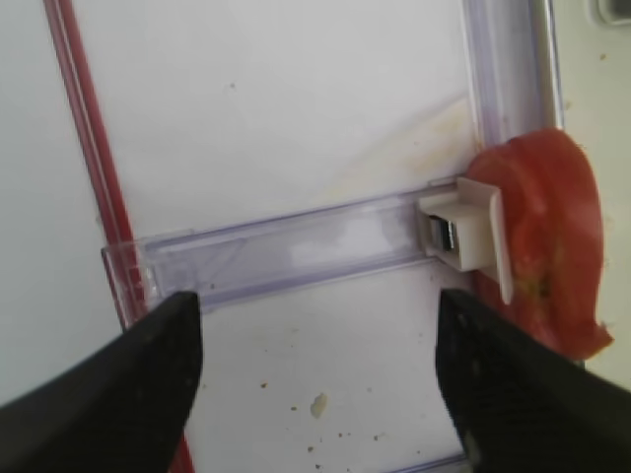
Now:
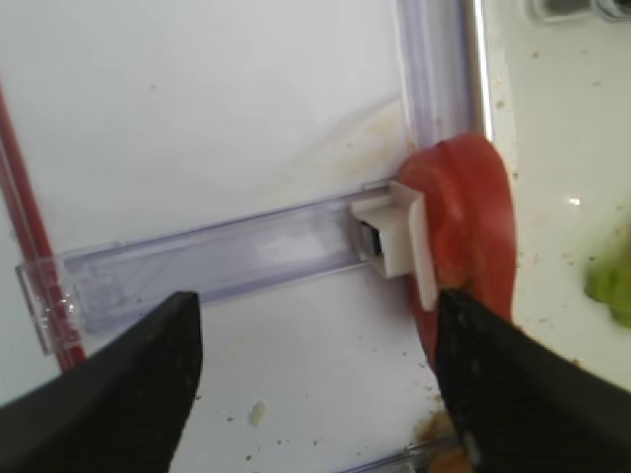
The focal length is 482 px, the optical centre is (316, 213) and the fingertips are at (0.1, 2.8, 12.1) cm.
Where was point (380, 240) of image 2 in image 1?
[450, 235]
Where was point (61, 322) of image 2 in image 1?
[139, 304]
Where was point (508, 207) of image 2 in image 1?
[594, 200]
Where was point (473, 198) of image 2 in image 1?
[555, 191]
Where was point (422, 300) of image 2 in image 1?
[502, 293]
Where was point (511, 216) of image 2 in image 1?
[597, 209]
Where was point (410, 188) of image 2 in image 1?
[483, 183]
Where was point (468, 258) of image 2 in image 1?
[547, 253]
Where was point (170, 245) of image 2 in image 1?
[240, 235]
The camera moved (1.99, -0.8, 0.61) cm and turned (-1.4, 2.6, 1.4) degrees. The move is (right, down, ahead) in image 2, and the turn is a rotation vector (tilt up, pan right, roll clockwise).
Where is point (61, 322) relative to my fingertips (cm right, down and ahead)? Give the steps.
Same point in image 1: (139, 304)
Lens distortion: small
With the camera's turn undone = (139, 304) rotated by (1.4, -2.6, -1.4) degrees = (117, 298)
Shift in x = 117 - 61 = 56 px
Pixels from centre = 117 - 316 = -199 px
Depth = (focal length × move right - pixels from centre × move ahead) / shift = (482 × 1.99 - (-199) × 0.61) / 56 = (959.18 - (-121.39)) / 56 = 1080.57 / 56 = 19.3 cm
Right of the camera = (x - centre x) × depth / focal length = (61 - 316) × 19.3 / 482 = -10.2 cm
Down from the camera = (y - centre y) × depth / focal length = (322 - 213) × 19.3 / 482 = 4.4 cm
Offset = (right, down, depth) - fingertips = (-10.2, 4.4, 19.3) - (0.1, 2.8, 12.1) = (-10.3, 1.6, 7.2) cm
Between the fingers? no
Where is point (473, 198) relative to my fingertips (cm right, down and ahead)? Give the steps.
Same point in image 1: (555, 191)
Lens distortion: small
With the camera's turn undone = (555, 191) rotated by (1.4, -2.6, -1.4) degrees = (528, 174)
Shift in x = 528 - 473 = 55 px
Pixels from centre = 528 - 316 = 212 px
Depth = (focal length × move right - pixels from centre × move ahead) / shift = (482 × 1.99 - 212 × 0.61) / 55 = (959.18 - 129.32) / 55 = 829.86 / 55 = 15.1 cm
Right of the camera = (x - centre x) × depth / focal length = (473 - 316) × 15.1 / 482 = 4.9 cm
Down from the camera = (y - centre y) × depth / focal length = (198 - 213) × 15.1 / 482 = -0.5 cm
Offset = (right, down, depth) - fingertips = (4.9, -0.5, 15.1) - (0.1, 2.8, 12.1) = (4.8, -3.3, 3.0) cm
Between the fingers? no
